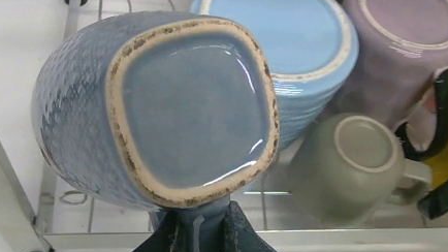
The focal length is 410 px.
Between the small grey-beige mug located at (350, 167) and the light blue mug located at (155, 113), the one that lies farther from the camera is the small grey-beige mug.
